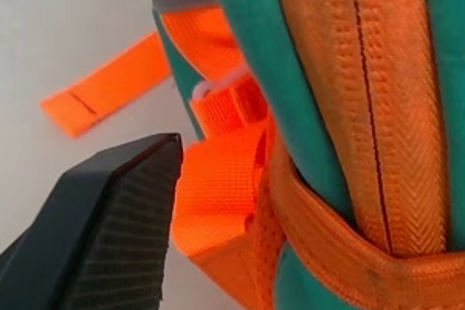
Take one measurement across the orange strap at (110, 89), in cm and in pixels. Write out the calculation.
True size: about 2.3 cm
Endpoints: (97, 68), (121, 106)
Size in pixels = sqrt((121 - 97)^2 + (106 - 68)^2) = 45 px
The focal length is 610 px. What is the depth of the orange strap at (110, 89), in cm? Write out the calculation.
Distance = focal length * true size / size in pixels = 610 * 2.3 / 45 = 31.2 cm
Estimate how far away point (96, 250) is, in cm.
6.7
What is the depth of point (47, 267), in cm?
6.3
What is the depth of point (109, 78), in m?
0.30
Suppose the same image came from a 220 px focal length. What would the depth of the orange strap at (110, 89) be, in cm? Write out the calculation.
Distance = focal length * true size / size in pixels = 220 * 2.3 / 45 = 11.2 cm
